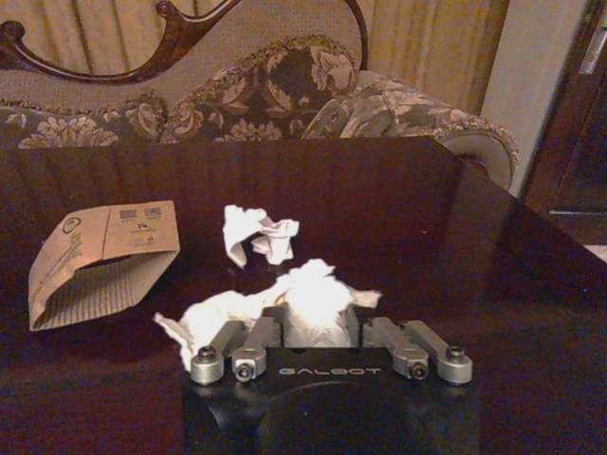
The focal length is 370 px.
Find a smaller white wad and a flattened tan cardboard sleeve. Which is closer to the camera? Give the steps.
Smaller white wad: pixel (241, 226), depth ≈ 27.3 cm
Flattened tan cardboard sleeve: pixel (94, 255), depth ≈ 20.8 cm
Comparison: 20.8 < 27.3
Answer: flattened tan cardboard sleeve
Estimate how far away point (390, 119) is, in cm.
87.1
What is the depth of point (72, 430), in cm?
17.2
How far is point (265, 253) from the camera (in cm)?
28.6
